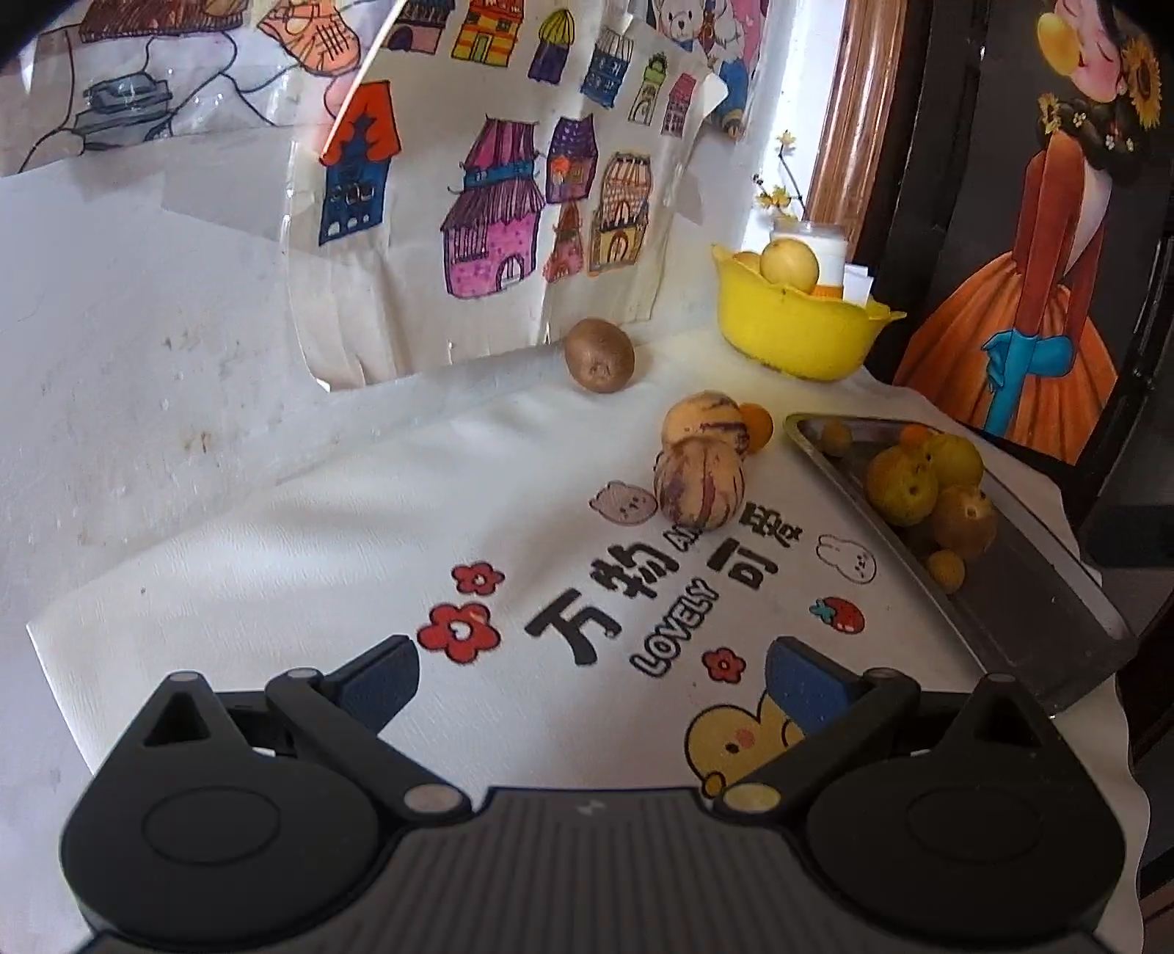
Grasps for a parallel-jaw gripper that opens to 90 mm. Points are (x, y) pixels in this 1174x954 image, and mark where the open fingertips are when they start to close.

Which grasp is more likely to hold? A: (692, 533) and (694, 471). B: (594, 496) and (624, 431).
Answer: A

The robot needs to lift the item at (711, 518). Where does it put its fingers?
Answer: [[621, 483], [763, 514]]

